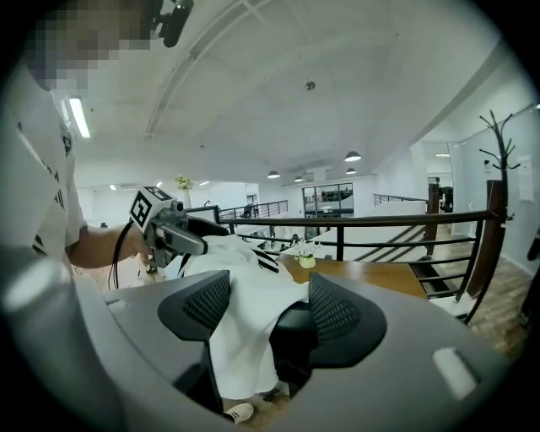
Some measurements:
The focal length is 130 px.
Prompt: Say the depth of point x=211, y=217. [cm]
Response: About 113 cm

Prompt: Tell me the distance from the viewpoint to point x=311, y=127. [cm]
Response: About 372 cm

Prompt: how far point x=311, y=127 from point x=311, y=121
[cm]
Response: About 35 cm

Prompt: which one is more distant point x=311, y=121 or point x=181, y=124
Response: Point x=311, y=121

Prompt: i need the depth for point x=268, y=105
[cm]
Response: About 268 cm

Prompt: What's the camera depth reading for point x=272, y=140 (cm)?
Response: About 441 cm

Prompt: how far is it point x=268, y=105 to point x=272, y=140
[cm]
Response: About 173 cm

